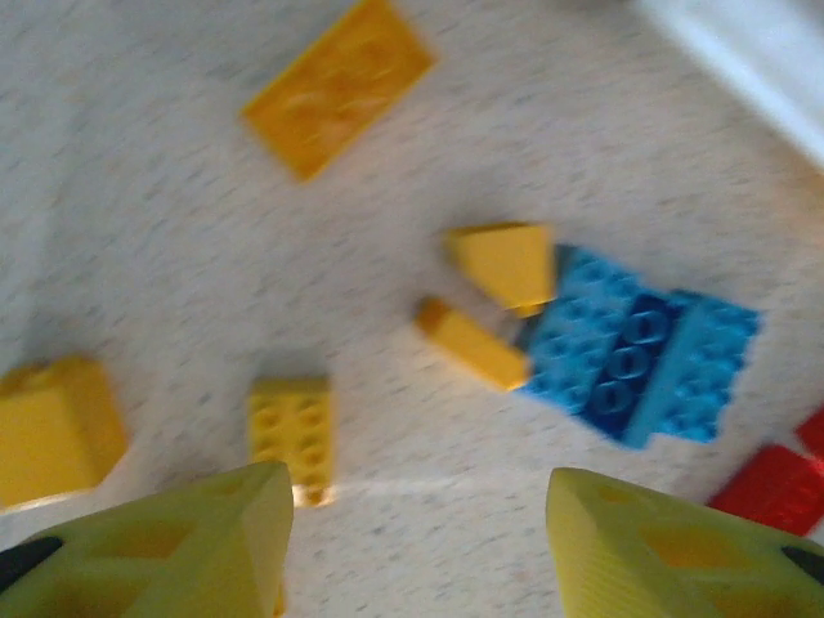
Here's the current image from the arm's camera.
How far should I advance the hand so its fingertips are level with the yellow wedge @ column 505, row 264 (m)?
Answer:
~0.100 m.
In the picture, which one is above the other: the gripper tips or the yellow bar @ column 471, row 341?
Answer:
The yellow bar @ column 471, row 341.
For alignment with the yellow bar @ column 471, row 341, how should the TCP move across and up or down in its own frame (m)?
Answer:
0.019 m right and 0.021 m down.
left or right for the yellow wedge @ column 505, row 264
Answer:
Right.
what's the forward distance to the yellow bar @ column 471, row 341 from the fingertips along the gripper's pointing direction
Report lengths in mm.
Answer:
~90 mm.
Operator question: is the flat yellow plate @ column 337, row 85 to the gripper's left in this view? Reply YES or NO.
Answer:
YES.
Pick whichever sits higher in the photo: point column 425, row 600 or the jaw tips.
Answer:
The jaw tips.
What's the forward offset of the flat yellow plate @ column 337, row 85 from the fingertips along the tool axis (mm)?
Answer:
~116 mm.
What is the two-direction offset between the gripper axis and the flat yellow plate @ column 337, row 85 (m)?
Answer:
0.028 m left and 0.063 m up.
